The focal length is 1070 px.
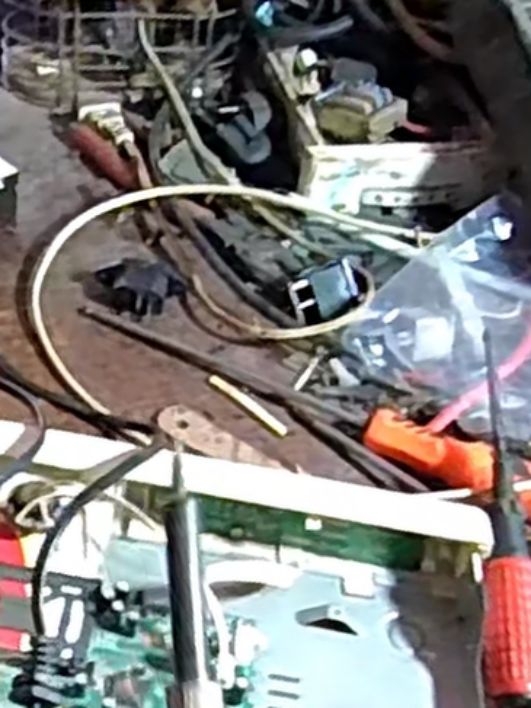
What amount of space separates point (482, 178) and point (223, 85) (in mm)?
187

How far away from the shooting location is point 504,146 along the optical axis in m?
0.639

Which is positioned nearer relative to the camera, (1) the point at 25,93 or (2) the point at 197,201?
(2) the point at 197,201

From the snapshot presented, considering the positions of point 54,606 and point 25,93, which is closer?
point 54,606

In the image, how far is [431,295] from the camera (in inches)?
22.22

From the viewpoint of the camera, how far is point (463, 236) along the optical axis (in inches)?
23.31

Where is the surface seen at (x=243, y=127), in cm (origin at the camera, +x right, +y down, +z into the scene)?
(-1.5, -14.3, 67.9)

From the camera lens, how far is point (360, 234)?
2.032 ft

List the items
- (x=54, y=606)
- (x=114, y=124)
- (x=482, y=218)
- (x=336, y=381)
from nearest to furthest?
(x=54, y=606) → (x=336, y=381) → (x=482, y=218) → (x=114, y=124)

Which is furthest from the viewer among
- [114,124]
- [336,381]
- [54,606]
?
[114,124]

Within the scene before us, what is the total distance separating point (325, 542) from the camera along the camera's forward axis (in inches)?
17.52

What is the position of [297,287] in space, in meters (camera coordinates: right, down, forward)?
(0.016, -0.035, 0.558)

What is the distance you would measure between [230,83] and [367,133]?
0.427ft

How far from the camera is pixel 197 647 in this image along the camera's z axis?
0.244 m

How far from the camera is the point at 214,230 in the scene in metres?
0.607

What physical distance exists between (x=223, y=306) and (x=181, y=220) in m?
0.063

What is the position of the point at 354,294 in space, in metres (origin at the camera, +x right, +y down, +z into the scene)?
(0.045, -0.031, 0.561)

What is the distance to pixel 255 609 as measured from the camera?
0.419 m

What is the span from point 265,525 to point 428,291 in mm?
183

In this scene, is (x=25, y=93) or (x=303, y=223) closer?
(x=303, y=223)

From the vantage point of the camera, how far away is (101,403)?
49.4 centimetres

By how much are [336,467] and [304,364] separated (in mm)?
73

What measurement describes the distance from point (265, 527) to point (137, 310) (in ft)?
0.499
